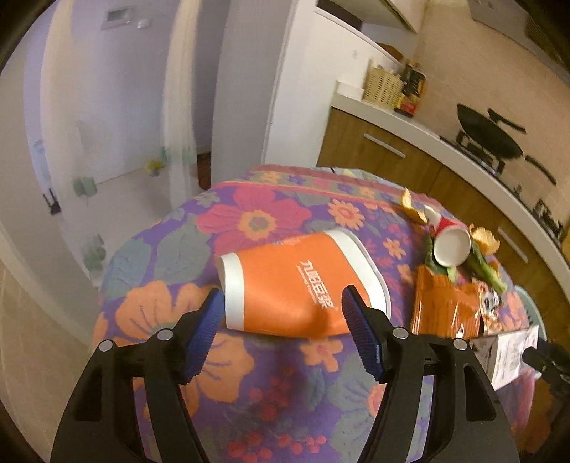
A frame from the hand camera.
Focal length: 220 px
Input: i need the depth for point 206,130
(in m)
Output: Its depth is about 1.478 metres.
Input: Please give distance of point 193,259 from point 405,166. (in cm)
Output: roughly 58.9 centimetres
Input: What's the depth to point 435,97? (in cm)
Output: It's roughly 72.2 centimetres from the lens.
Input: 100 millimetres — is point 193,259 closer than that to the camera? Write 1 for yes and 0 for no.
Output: 0
